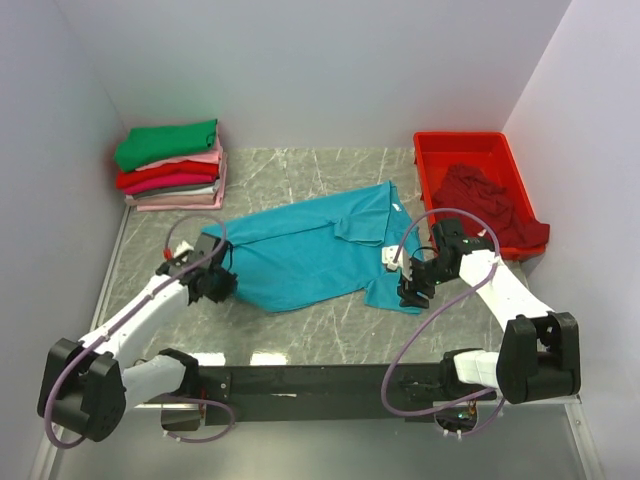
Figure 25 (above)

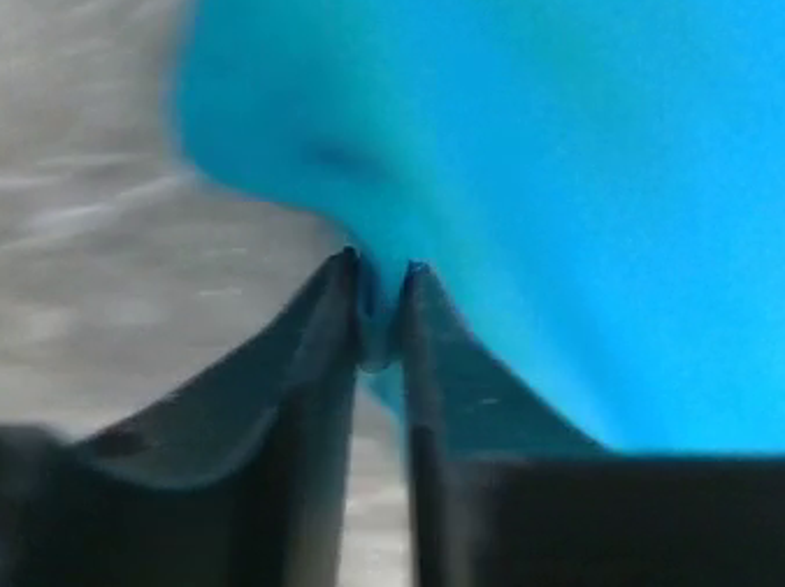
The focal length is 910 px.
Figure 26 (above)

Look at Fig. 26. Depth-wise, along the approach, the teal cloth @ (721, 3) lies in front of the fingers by seven centimetres.
